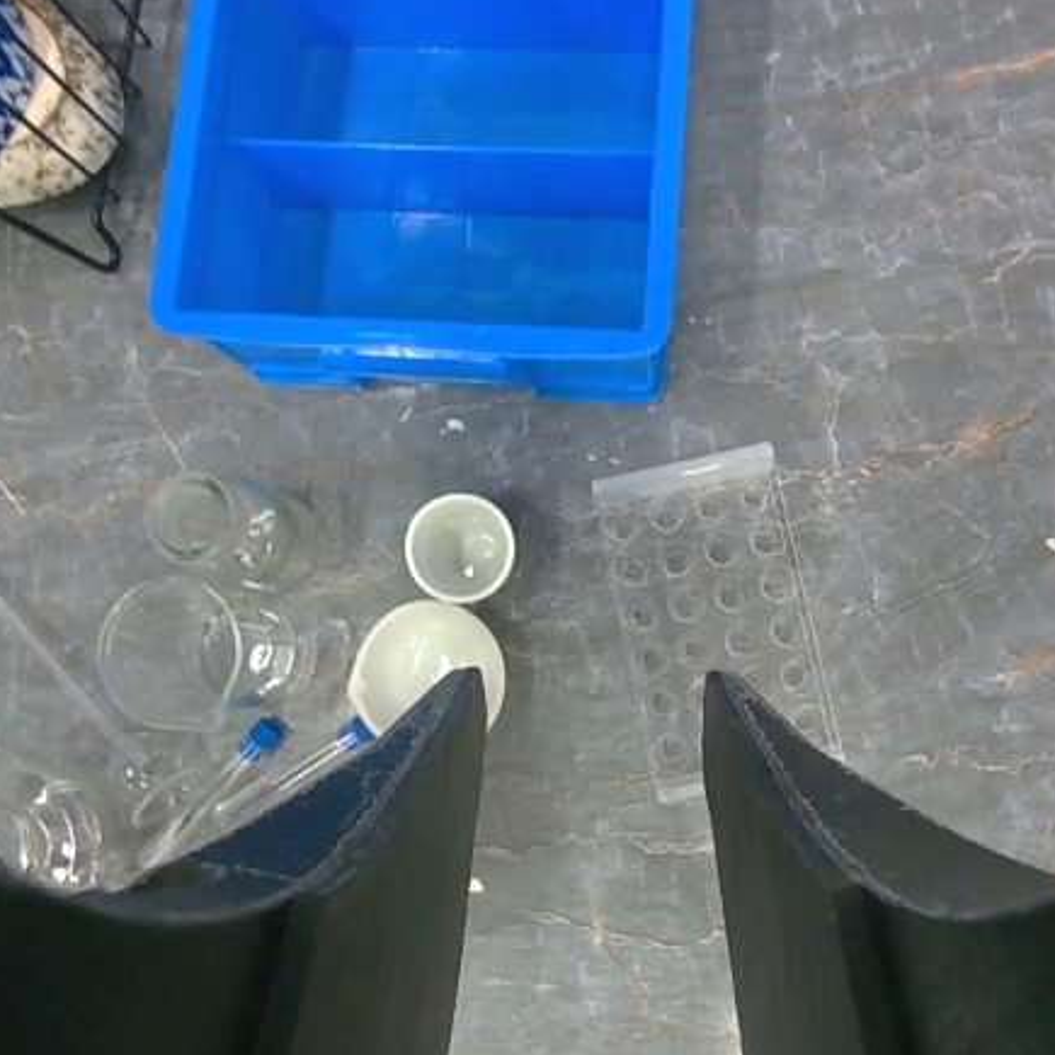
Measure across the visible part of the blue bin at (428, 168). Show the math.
Physical span ≈ 19.8 cm
Edges: (169, 165), (680, 190)
Span in pixels = sqrt((680 - 169)^2 + (190 - 165)^2) = 512 px
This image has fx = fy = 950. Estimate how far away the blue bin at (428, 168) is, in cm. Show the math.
Distance = focal length * physical span / span in pixels = 950 * 19.8 / 512 = 36.7 cm
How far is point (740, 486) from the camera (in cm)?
40.4
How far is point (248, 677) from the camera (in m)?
0.43
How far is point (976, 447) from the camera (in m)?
0.41
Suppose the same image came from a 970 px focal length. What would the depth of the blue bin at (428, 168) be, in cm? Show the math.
Distance = focal length * physical span / span in pixels = 970 * 19.8 / 512 = 37.5 cm
